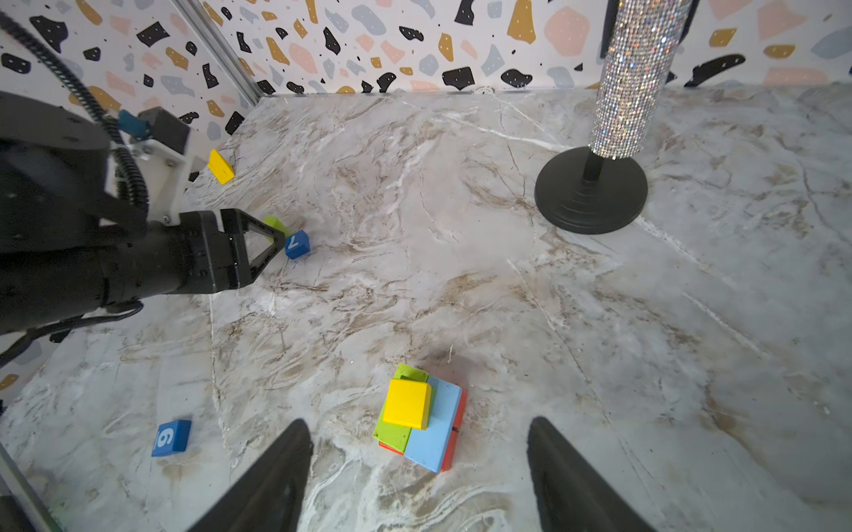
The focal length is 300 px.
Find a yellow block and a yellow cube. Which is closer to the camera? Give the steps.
Yellow block: at (220, 167), depth: about 56.7 cm
Yellow cube: at (409, 394), depth: about 22.3 cm
Compare the depths: 22.3 < 56.7
Closer to the camera: yellow cube
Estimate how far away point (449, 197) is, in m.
0.41
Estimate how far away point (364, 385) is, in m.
0.32
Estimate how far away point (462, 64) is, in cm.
50.6
